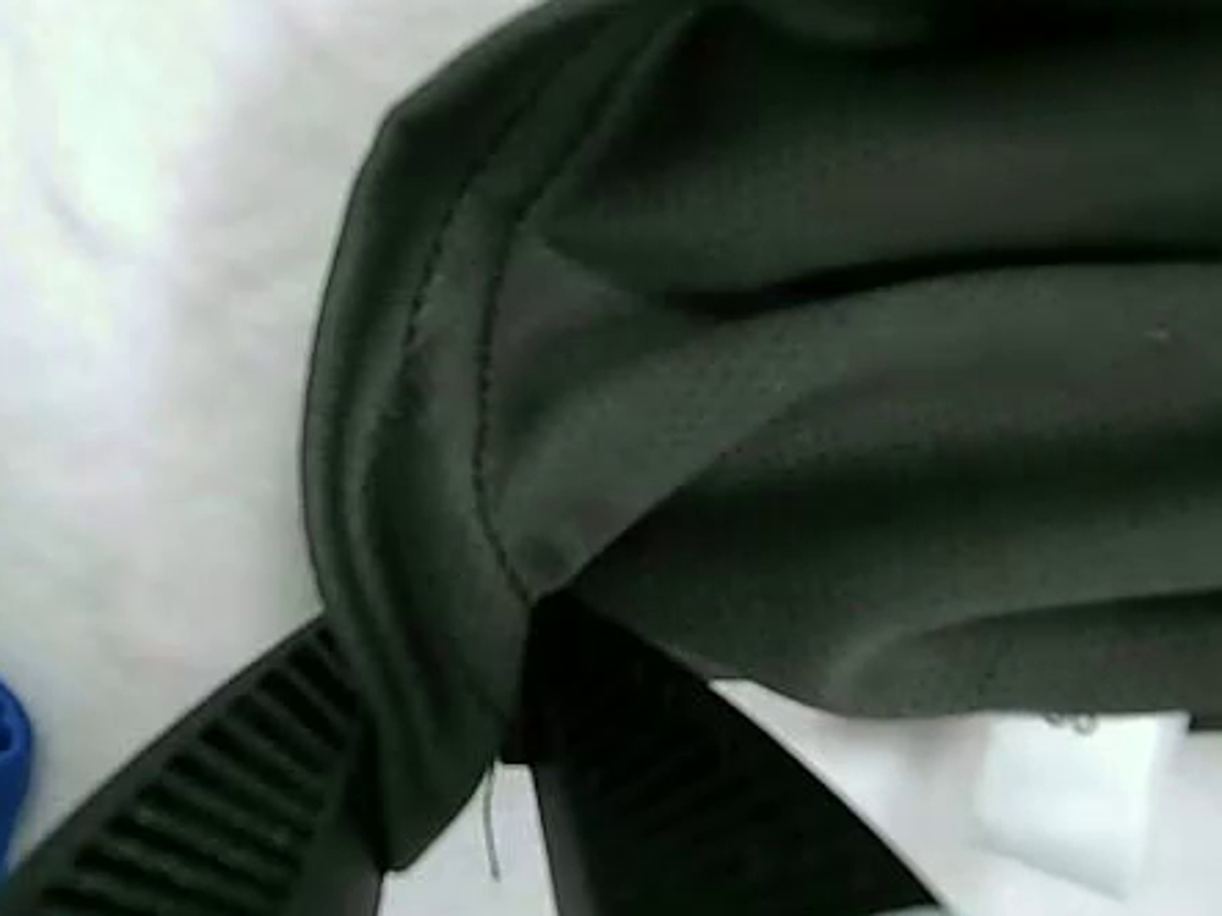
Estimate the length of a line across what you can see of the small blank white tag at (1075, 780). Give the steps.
True size ≈ 1.7 cm
Endpoints: (986, 752), (1154, 806)
Size in pixels = sqrt((1154 - 986)^2 + (806 - 752)^2) = 176 px
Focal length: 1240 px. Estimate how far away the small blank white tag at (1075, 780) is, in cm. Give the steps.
Depth = focal length * true size / size in pixels = 1240 * 1.7 / 176 = 12.0 cm
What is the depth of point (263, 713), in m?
0.103
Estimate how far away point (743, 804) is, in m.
0.090
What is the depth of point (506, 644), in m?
0.118
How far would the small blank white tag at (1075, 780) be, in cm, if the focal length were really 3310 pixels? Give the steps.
Depth = focal length * true size / size in pixels = 3310 * 1.7 / 176 = 32.0 cm
